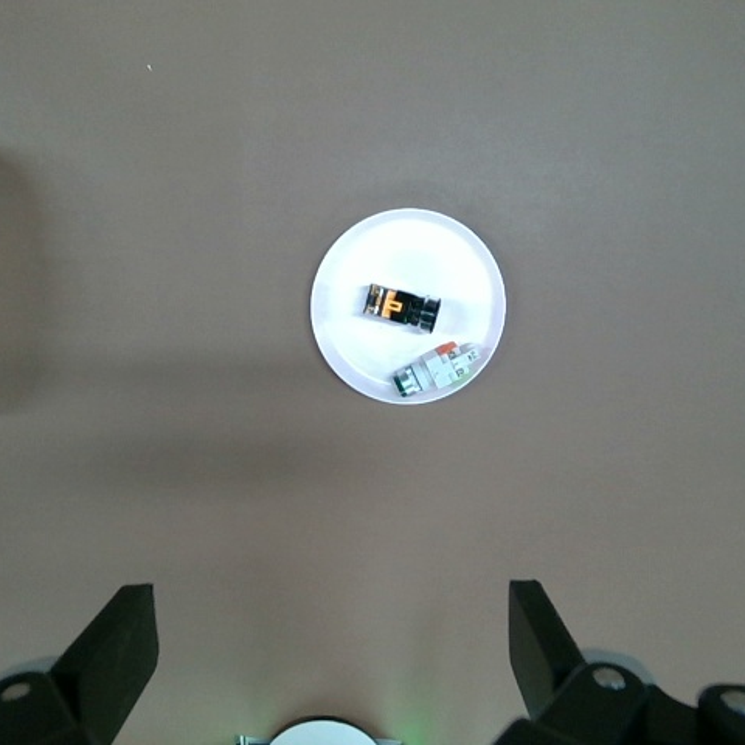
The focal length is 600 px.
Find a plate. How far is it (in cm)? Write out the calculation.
Location: (418, 252)
Edges: (408, 208), (408, 404)
Apparent size = 404 - 208 = 196 px
True size ~ 18.4 cm
Depth = focal length * true size / apparent size = 600 * 18.4 / 196 = 56.3 cm
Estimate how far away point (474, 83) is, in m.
0.547
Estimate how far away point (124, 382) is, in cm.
59.3
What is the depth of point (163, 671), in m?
0.650
